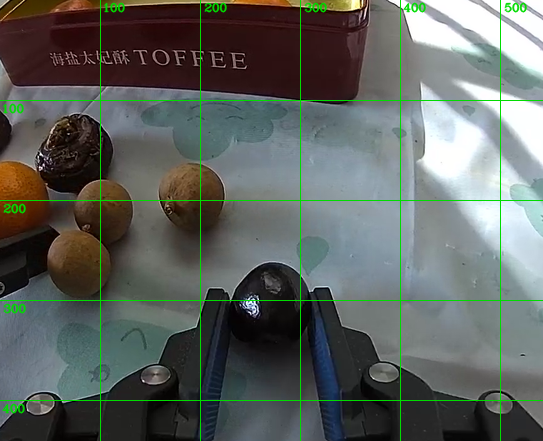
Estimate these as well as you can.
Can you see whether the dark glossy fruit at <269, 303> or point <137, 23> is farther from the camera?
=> point <137, 23>
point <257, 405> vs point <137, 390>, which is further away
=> point <257, 405>
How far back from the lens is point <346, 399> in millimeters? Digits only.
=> 73
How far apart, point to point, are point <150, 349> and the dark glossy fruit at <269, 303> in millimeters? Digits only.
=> 47
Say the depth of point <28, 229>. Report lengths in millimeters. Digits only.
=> 132
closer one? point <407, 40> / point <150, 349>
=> point <150, 349>
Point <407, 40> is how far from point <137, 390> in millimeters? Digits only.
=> 243
